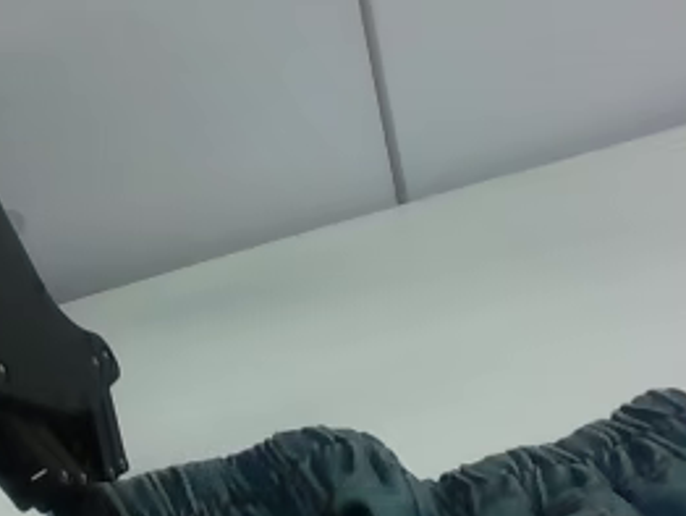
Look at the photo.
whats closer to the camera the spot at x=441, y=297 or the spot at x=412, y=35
the spot at x=441, y=297
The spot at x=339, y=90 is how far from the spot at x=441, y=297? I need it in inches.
6.5 in
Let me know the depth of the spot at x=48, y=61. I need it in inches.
31.2 in
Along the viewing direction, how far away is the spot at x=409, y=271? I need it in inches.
29.9 in
